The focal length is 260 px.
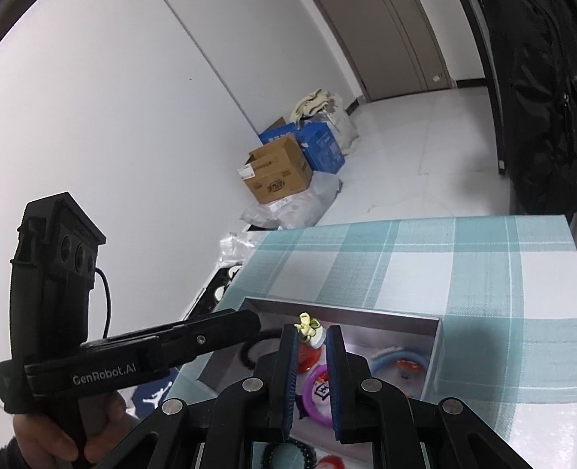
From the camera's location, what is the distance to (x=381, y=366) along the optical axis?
0.592 ft

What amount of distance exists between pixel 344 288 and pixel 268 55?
5.455ft

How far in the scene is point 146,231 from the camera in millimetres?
933

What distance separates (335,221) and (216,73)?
3.167 feet

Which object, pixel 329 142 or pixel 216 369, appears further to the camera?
pixel 329 142

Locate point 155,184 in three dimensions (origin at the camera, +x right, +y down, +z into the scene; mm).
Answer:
(-534, -212, 961)

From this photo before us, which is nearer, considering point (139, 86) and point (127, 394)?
point (127, 394)

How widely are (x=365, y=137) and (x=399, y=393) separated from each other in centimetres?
177.1

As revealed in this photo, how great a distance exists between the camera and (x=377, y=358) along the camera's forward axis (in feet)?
0.601

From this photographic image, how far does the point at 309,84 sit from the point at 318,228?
5.705 ft

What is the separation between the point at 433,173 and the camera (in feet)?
3.334

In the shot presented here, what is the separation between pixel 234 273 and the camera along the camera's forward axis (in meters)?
1.106

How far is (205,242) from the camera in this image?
1.133 m

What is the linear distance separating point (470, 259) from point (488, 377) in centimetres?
12.0

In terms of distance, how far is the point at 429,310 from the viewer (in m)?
0.203

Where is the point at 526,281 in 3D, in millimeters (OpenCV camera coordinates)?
(208, 35, 160)

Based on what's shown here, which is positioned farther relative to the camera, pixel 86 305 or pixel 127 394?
pixel 127 394

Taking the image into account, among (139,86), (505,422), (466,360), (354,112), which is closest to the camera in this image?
(505,422)

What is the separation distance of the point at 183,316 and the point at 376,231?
97.8cm

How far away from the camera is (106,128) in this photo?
2.553 feet

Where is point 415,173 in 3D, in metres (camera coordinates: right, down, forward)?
(0.567, -0.291, 1.079)

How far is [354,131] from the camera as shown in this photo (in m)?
1.575

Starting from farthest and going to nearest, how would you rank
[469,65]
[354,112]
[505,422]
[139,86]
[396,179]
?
[354,112], [469,65], [396,179], [139,86], [505,422]
